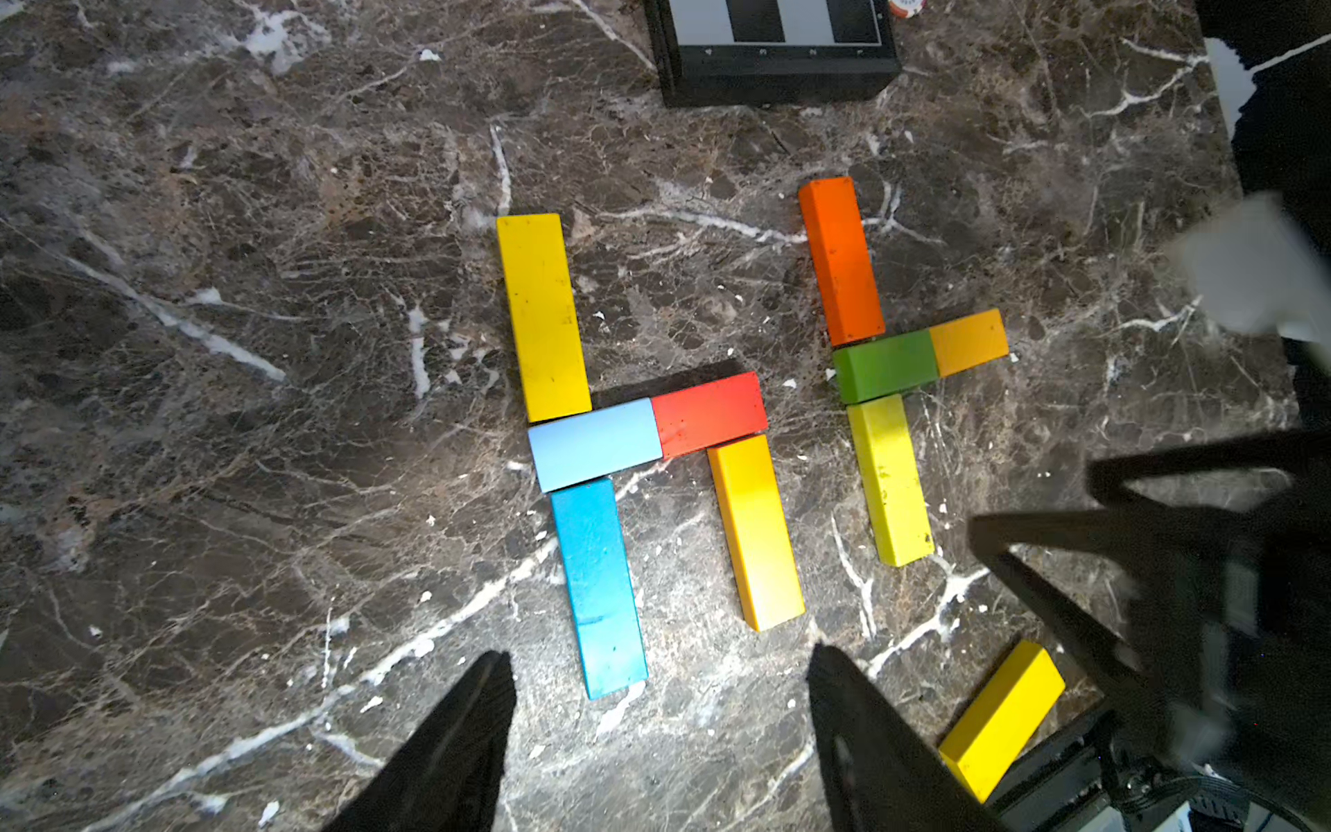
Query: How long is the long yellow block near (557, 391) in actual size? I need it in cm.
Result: 8.9 cm
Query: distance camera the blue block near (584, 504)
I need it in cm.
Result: 21.7 cm
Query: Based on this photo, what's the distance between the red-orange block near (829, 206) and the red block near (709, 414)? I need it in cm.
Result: 13.7 cm
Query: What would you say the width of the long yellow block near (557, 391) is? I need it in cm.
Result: 2.9 cm
